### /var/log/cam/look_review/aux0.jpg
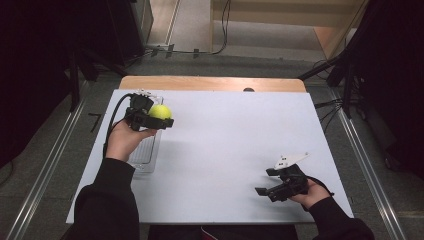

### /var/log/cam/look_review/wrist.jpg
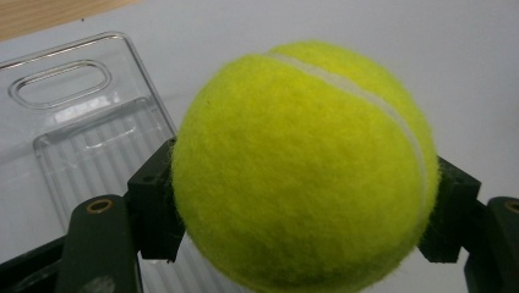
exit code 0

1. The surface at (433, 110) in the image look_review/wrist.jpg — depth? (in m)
0.270
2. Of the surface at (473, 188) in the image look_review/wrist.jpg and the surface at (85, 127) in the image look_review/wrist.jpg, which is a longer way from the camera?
surface at (85, 127) in the image look_review/wrist.jpg
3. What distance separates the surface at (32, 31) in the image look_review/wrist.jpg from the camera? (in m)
0.248
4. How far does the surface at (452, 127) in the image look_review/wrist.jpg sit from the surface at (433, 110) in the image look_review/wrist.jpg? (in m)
0.024
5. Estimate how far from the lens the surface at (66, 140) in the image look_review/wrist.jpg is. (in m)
0.210
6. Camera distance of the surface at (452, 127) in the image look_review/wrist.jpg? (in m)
0.266
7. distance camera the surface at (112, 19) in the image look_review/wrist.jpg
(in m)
0.261
